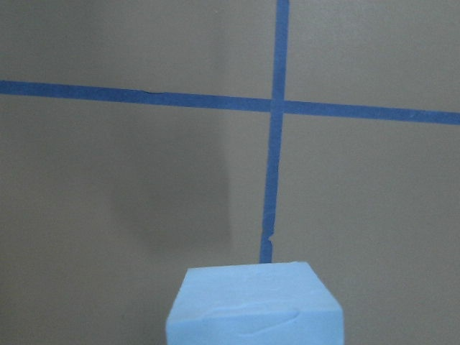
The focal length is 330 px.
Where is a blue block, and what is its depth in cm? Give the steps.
Location: (262, 303)
Endpoints: (174, 303), (338, 303)
Apparent size = 338 − 174 = 164 px
Real size ≈ 6.6 cm
Depth = focal length × real size / apparent size = 330 × 6.6 / 164 = 13.3 cm
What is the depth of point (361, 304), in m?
0.27
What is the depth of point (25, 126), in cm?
24.7
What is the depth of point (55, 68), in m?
0.25
